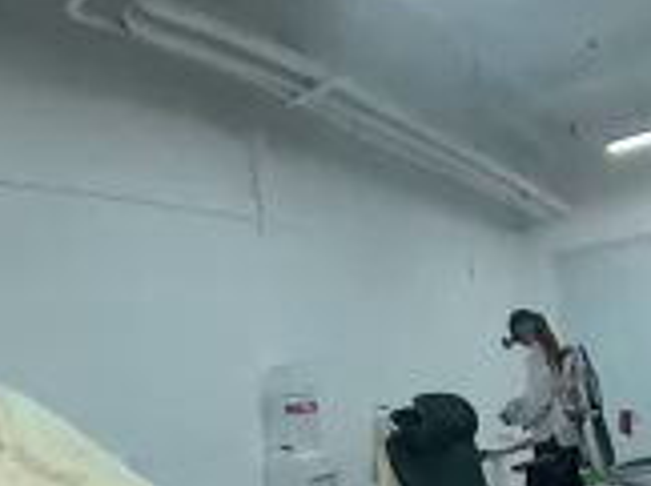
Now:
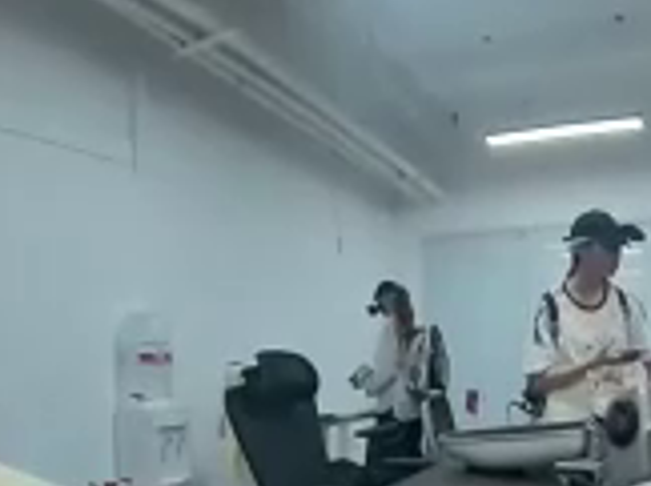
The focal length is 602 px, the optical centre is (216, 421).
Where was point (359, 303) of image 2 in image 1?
[494, 334]
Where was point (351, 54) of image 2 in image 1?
[458, 80]
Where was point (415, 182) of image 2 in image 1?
[540, 200]
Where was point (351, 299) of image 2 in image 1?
[487, 330]
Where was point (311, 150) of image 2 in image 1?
[430, 182]
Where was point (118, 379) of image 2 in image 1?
[266, 433]
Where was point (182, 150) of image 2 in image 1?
[306, 199]
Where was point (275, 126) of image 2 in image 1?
[392, 163]
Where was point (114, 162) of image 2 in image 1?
[242, 219]
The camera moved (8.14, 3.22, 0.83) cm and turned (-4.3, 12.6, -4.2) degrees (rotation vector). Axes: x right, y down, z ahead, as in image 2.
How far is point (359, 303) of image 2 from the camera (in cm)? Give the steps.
In image 1: (494, 334)
Lens distortion: too large to triangulate
Depth ≈ 548.4 cm
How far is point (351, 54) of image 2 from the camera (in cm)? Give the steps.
In image 1: (458, 80)
Lens distortion: too large to triangulate
Depth ≈ 420.7 cm
